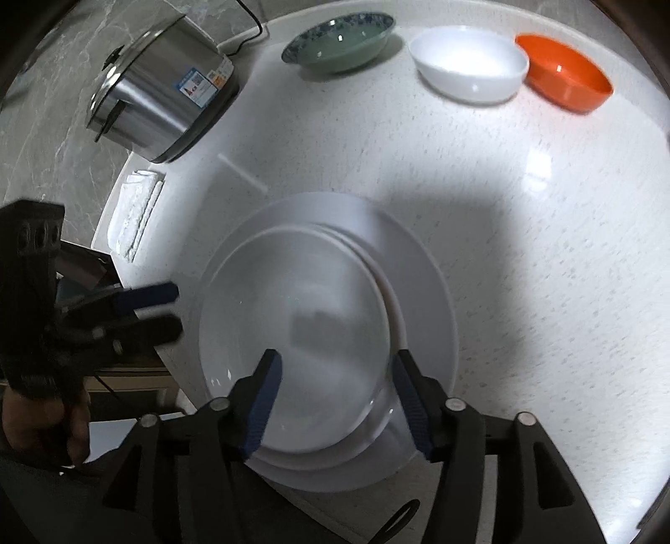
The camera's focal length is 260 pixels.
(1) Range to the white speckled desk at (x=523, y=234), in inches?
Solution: ~5.3 in
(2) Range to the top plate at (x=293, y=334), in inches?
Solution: ~7.3 in
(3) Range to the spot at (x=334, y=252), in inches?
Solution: ~6.5 in
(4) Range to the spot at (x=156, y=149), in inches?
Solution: ~11.8 in
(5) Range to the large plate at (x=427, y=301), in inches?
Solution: ~6.1 in
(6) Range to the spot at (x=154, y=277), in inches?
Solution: ~11.7 in
